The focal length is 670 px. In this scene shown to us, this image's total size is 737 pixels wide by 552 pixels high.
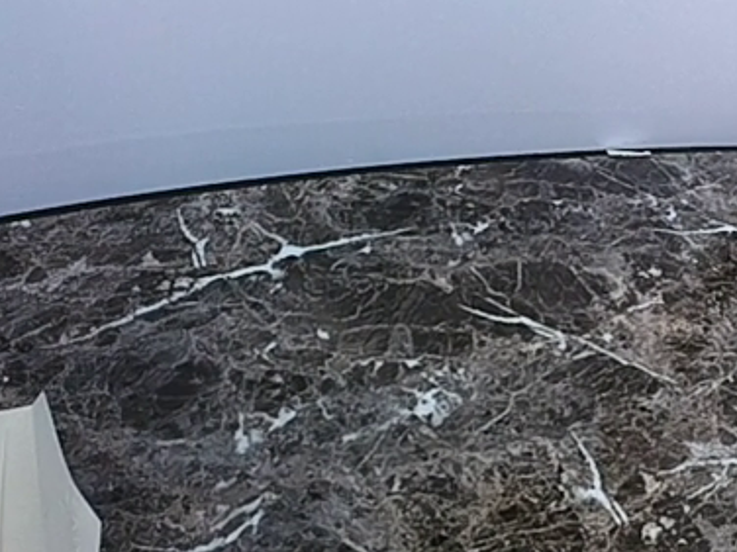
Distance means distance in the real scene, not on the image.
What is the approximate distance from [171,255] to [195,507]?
20.3cm

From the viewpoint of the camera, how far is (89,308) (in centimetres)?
43.2

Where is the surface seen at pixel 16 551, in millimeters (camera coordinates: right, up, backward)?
(-186, -141, -299)

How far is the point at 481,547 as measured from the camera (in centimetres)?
34.5

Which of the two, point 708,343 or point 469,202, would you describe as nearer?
point 708,343

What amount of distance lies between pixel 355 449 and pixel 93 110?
32.4 cm

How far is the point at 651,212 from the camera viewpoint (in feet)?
2.02

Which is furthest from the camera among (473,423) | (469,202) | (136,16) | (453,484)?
(469,202)

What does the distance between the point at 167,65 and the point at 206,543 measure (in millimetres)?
346

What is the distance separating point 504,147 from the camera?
2.179 feet

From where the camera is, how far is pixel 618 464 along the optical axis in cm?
39.5

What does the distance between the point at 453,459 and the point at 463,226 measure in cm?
22.4

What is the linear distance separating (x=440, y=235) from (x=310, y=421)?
0.688 ft

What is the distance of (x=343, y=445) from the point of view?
384 millimetres

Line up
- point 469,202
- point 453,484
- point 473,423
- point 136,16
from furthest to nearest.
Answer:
1. point 469,202
2. point 136,16
3. point 473,423
4. point 453,484

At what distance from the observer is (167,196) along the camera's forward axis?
20.83 inches

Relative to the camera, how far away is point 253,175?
580mm

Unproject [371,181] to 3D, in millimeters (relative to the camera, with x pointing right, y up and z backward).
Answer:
(2, 82, -580)

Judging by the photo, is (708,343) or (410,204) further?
(410,204)

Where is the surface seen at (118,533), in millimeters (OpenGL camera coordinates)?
(-133, -135, -322)

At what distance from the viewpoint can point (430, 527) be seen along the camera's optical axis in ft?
1.15

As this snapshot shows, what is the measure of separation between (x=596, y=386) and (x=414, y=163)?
0.29m
